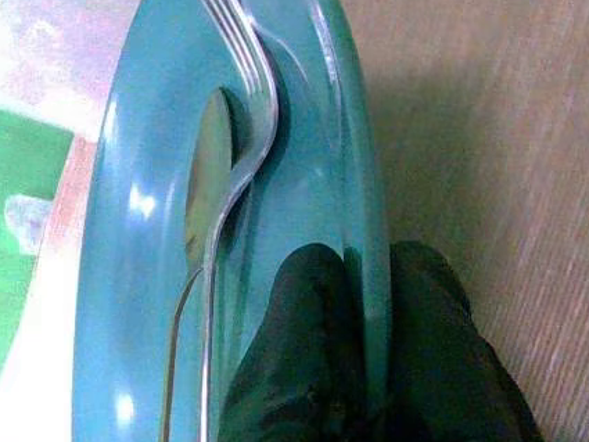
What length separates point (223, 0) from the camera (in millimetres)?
155

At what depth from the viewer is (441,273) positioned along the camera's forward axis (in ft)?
0.260

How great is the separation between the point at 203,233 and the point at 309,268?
99 millimetres

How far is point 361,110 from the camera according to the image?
7.7 centimetres

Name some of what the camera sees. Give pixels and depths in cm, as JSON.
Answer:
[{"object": "teal plate", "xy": [126, 298], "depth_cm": 23.6}]

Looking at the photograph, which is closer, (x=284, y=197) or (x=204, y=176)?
(x=284, y=197)

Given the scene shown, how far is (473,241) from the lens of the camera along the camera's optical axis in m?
0.135

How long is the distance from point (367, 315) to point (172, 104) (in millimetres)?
158

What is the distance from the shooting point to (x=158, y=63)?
8.15 inches

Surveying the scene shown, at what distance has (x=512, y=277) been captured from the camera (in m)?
0.126

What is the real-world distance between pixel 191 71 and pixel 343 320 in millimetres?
141

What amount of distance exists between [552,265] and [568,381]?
2.4 cm

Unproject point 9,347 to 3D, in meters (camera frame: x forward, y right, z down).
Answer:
(0.464, -0.233, 0.103)

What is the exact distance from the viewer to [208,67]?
0.588ft

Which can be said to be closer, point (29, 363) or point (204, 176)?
point (204, 176)

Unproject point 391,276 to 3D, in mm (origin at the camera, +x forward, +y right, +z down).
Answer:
(78, 13, 8)

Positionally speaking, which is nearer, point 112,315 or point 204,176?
point 204,176

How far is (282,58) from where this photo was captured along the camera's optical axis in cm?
14.0
